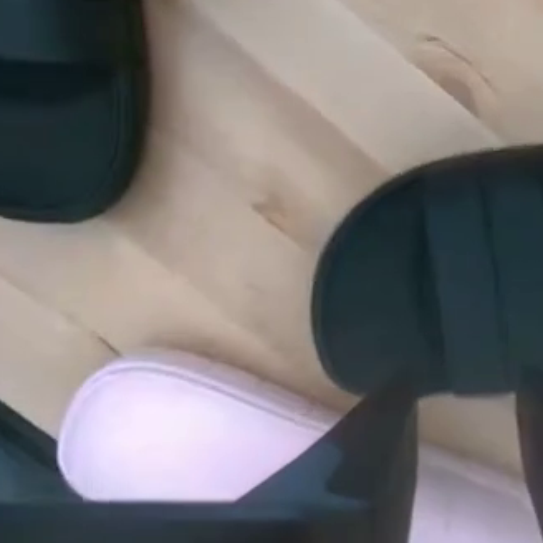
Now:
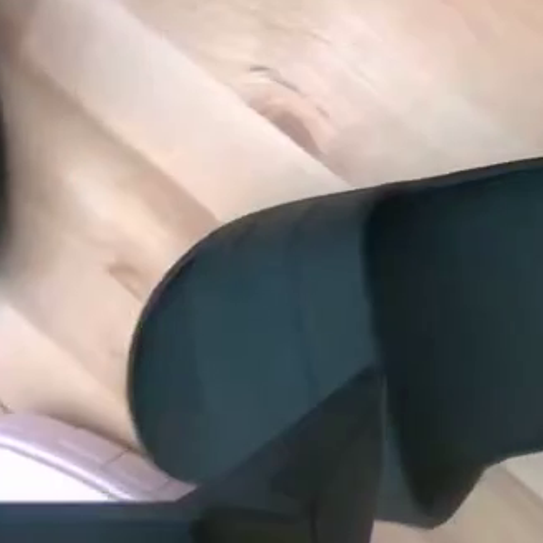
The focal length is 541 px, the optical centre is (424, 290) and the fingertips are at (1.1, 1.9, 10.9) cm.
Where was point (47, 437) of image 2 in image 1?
[195, 366]
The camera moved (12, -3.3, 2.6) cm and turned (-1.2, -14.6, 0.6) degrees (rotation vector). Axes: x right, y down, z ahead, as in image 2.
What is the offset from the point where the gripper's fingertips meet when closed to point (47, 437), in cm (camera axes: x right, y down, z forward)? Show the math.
Match in image 1: (195, 366)
Lens distortion: small
Without the rotation = (195, 366) rotated by (1.2, 14.6, -0.6) degrees = (346, 351)
Shift in x = 346 - 47 = 299 px
Pixels from centre = 346 - 424 = -78 px
Depth = (focal length * move right - pixels from centre * move ahead) / shift = (541 * 12 - (-78) * 2.6) / 299 = (6492 - (-202.8)) / 299 = 6694.8 / 299 = 22.4 cm
Right of the camera: about -15.9 cm
Down from the camera: about 6.2 cm
Offset = (right, down, depth) - fingertips = (-15.9, 6.2, 22.4) - (1.1, 1.9, 10.9) = (-17.0, 4.3, 11.5) cm
Would the fingertips close on that exact spot? no
